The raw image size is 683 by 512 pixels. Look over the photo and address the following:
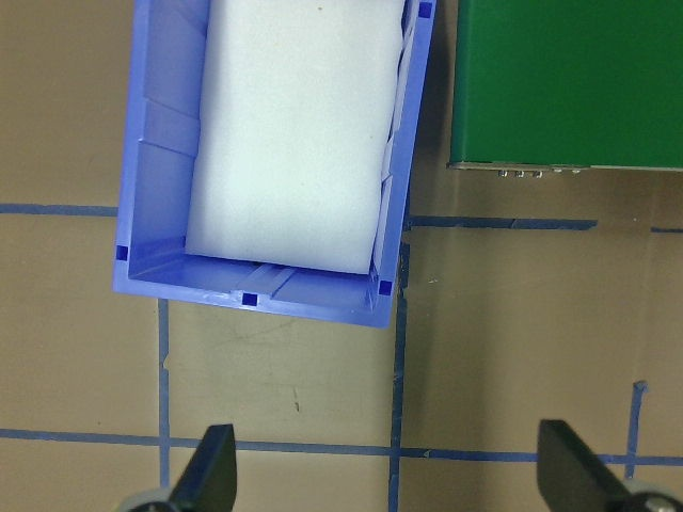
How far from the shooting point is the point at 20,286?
1.662 feet

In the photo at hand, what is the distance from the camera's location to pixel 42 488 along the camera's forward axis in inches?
20.95

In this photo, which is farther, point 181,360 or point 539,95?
point 181,360

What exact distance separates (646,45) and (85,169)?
0.51m

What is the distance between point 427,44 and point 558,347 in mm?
320

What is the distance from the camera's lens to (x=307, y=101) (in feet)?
1.44

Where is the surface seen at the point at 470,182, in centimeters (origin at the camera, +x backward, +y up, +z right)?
(-47.3, 7.0, 11.9)

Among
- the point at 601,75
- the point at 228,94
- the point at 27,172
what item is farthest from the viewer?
the point at 27,172

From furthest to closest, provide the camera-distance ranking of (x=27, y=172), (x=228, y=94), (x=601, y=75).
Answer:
(x=27, y=172) > (x=228, y=94) > (x=601, y=75)

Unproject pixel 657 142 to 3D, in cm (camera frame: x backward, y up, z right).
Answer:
(-39.4, 9.1, 25.0)

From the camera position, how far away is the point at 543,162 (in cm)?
39.9

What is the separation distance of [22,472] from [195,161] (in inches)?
15.47

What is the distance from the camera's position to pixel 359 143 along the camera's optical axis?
0.44 metres

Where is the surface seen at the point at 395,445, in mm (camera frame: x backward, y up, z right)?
(-508, -194, 51)

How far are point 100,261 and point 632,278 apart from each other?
525 millimetres

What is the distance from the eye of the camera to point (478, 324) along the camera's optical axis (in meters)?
0.49

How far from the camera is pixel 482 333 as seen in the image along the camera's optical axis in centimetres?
49.0

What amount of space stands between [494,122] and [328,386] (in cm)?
29.7

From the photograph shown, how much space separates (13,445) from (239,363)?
267 millimetres

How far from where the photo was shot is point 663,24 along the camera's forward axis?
0.39 m

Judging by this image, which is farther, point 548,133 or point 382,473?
point 382,473

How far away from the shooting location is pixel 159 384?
0.51 m

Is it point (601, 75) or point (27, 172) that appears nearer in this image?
point (601, 75)
